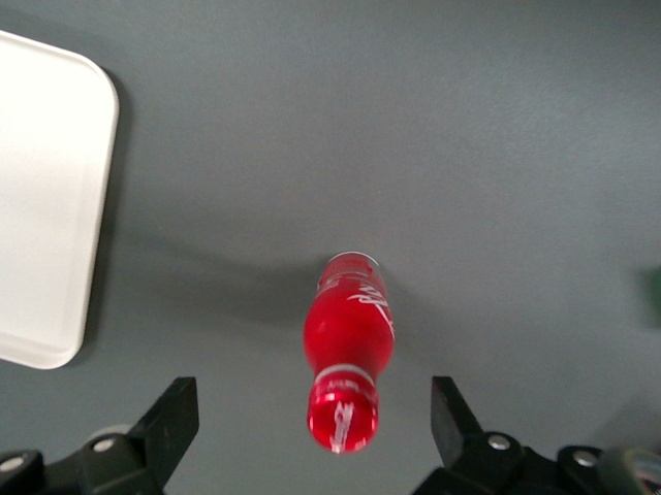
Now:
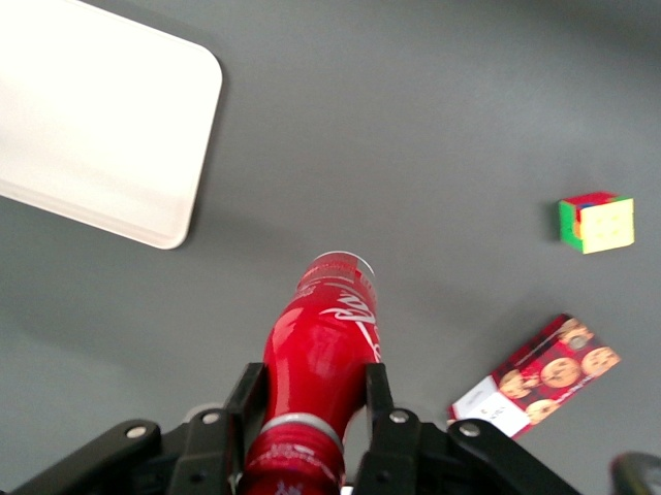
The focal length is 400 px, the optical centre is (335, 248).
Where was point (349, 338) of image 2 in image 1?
moved
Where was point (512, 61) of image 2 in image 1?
[576, 51]
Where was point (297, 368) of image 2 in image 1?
moved
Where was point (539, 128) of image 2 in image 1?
[625, 153]
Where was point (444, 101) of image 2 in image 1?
[471, 120]
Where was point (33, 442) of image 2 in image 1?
out of view
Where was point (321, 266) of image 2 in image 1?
moved
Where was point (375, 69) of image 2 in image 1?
[358, 76]
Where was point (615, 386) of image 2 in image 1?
out of view
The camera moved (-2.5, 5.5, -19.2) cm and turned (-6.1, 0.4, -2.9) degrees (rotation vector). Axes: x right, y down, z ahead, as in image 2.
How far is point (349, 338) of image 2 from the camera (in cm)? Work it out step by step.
Match in image 1: it moved, so can't triangulate
Estimated depth ≈ 15.6 cm
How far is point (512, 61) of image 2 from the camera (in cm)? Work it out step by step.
Match in image 1: (576, 51)
Lens distortion: small
Corrected for the turn = (576, 51) rotated by (6.1, -0.4, 2.9) degrees = (598, 9)
Disparity in x = 598 - 512 = 86 px
Pixels from centre = 598 - 335 = 263 px
Depth = (focal length × move right - pixels from centre × move ahead) / disparity = (400 × (-2.5) - 263 × (-19.2)) / 86 = (-1000 - (-5049.6)) / 86 = 4049.6 / 86 = 47.1 cm
